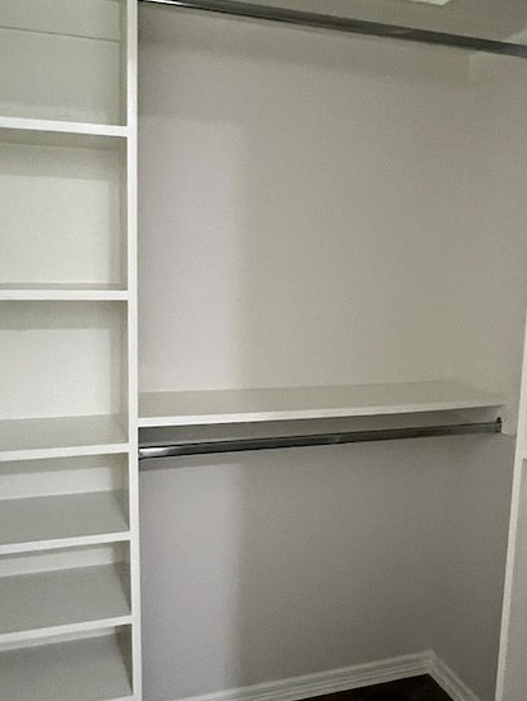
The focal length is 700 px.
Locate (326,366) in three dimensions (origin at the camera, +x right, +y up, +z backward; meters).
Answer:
(0.21, -0.05, -2.29)

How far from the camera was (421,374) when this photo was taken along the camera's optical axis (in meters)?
2.40

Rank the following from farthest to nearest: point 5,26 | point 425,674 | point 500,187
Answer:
point 425,674
point 500,187
point 5,26

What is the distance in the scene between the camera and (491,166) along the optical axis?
2220 mm

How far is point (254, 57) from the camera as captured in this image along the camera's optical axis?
2.08 metres

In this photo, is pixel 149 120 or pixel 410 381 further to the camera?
pixel 410 381

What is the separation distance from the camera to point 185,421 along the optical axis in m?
1.85

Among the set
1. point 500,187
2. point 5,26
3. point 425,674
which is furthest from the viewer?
point 425,674

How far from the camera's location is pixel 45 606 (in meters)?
1.90

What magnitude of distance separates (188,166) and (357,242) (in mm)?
591

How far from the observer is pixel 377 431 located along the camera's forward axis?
206 cm

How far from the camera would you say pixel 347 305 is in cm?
228

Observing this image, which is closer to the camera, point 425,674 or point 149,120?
point 149,120

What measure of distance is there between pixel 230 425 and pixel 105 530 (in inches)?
22.5

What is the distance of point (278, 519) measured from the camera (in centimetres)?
233

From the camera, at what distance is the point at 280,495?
2318mm

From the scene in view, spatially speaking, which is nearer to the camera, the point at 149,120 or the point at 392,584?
the point at 149,120

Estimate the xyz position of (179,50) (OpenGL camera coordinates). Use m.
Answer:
(-0.24, 0.85, -2.01)

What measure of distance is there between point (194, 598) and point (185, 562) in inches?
5.1

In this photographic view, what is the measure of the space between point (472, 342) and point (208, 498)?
1007 millimetres

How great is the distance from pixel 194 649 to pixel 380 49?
2011mm

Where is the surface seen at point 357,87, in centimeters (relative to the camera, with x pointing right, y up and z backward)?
(30, 82, -219)

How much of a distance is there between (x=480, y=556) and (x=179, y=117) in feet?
5.55
